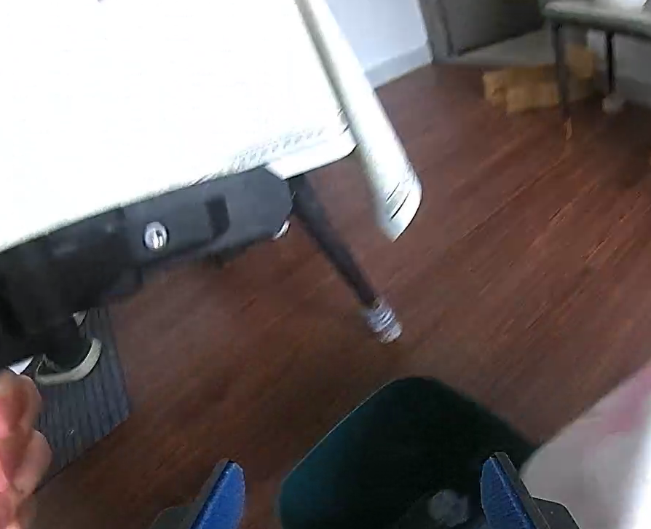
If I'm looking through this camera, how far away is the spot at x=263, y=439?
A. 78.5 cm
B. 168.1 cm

A. 78.5 cm

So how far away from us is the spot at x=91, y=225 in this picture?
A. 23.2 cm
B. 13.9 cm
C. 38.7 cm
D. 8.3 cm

D. 8.3 cm

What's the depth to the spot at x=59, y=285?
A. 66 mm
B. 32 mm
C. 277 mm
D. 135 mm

A. 66 mm

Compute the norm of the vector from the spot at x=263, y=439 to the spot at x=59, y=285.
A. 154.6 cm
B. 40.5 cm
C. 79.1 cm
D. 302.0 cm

C. 79.1 cm

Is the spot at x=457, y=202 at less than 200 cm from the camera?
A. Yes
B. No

A. Yes

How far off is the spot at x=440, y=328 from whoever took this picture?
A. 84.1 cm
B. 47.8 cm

A. 84.1 cm

